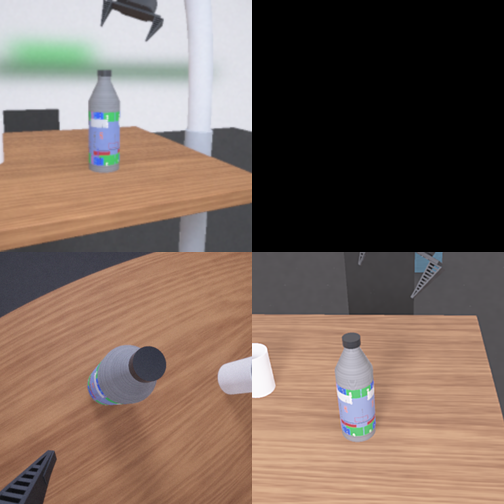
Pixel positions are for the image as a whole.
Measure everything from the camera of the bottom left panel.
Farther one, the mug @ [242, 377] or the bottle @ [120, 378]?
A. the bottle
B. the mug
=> B. the mug
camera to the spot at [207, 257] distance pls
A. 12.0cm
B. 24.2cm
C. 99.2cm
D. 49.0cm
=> D. 49.0cm
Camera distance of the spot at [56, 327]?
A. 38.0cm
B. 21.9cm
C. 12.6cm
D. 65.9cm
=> A. 38.0cm
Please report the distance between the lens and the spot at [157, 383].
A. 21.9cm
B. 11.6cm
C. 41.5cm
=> C. 41.5cm
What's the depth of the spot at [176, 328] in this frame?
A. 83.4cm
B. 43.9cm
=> B. 43.9cm
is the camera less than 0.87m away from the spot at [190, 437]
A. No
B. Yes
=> B. Yes
